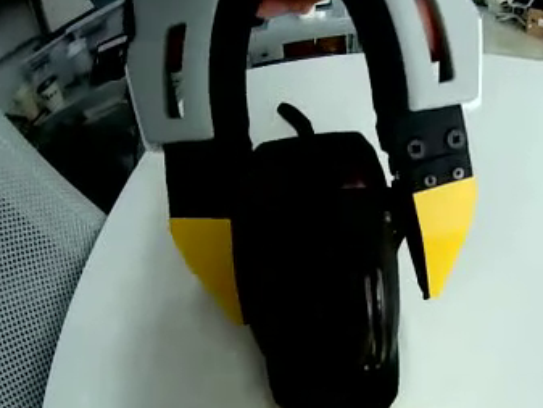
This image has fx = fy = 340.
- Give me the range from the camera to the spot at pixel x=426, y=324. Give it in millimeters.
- 134mm
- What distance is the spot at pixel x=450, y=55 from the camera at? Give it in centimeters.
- 7.9cm
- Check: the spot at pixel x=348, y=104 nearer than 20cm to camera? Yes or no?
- No
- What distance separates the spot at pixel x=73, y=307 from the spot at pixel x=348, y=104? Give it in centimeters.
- 28.2cm
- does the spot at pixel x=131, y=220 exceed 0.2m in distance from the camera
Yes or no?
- Yes
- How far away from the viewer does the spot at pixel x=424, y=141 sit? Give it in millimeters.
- 90mm
